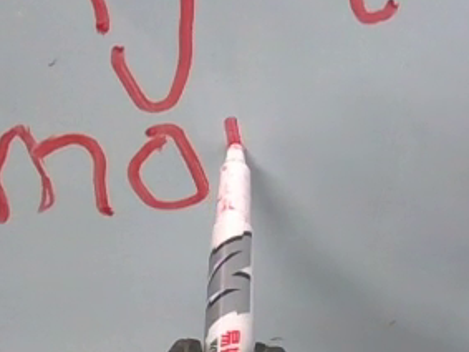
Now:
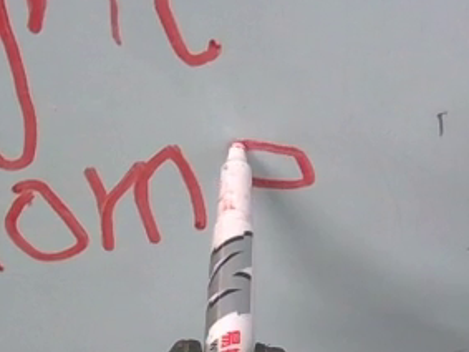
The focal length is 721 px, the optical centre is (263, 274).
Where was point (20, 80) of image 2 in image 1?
[186, 19]
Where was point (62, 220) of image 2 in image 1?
[188, 168]
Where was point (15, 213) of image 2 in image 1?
[142, 157]
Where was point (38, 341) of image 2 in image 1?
[128, 290]
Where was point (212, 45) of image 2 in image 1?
[390, 4]
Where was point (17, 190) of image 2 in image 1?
[150, 133]
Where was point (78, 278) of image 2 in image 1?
[187, 228]
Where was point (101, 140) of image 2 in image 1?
[251, 90]
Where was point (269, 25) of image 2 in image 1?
out of view
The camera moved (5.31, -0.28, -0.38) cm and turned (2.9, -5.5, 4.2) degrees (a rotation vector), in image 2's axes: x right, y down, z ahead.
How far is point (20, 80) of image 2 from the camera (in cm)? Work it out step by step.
In image 1: (186, 19)
Lens distortion: small
Without the rotation = (186, 19) rotated by (-2.9, 5.5, -4.2) degrees = (239, 65)
Shift in x = 239 - 20 = 219 px
Pixels from centre = 239 - 263 = -24 px
Depth = (focal length · move right - pixels from centre · move ahead) / shift = (721 · 5.31 - (-24) · (-0.38)) / 219 = (3828.51 - 9.12) / 219 = 3819.39 / 219 = 17.4 cm
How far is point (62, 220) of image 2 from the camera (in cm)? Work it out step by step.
In image 1: (188, 168)
Lens distortion: small
Without the rotation = (188, 168) rotated by (-2.9, 5.5, -4.2) degrees = (252, 209)
Shift in x = 252 - 62 = 190 px
Pixels from centre = 252 - 263 = -11 px
Depth = (focal length · move right - pixels from centre · move ahead) / shift = (721 · 5.31 - (-11) · (-0.38)) / 190 = (3828.51 - 4.18) / 190 = 3824.33 / 190 = 20.1 cm
